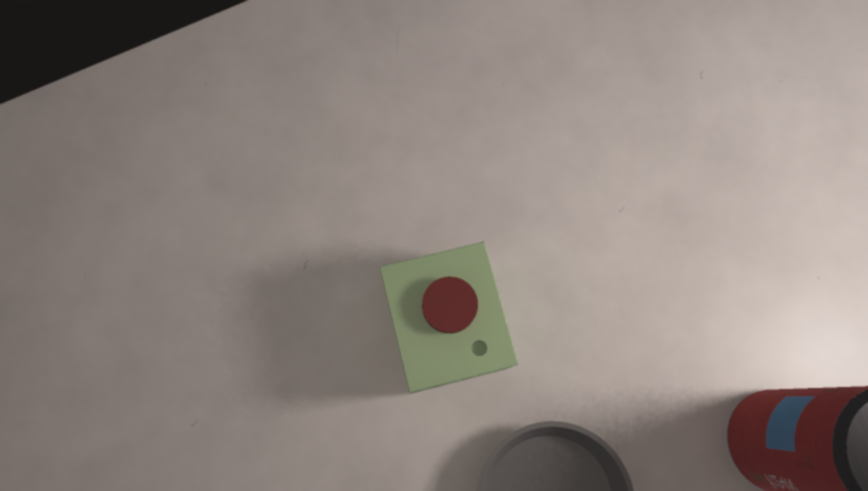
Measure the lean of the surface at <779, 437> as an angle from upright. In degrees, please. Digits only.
0
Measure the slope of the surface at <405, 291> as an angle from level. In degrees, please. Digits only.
0
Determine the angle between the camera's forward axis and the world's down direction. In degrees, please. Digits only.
13
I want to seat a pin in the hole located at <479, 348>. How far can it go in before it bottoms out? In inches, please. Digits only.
0.2
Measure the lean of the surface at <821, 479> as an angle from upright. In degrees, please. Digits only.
0
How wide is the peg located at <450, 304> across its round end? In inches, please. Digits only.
1.3
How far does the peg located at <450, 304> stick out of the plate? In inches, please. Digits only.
0.3
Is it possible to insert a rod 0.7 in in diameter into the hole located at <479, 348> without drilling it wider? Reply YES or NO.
NO
